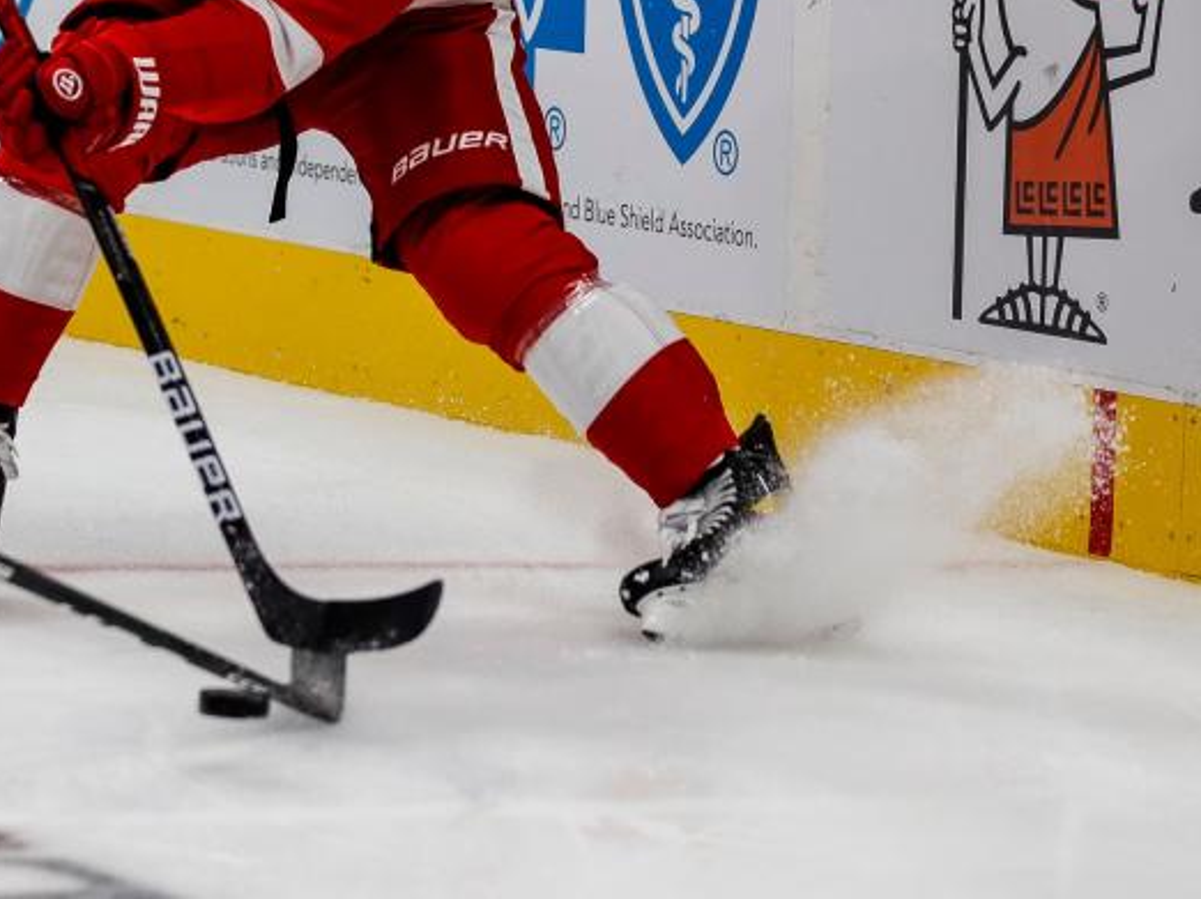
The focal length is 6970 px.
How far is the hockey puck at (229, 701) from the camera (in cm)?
638.3
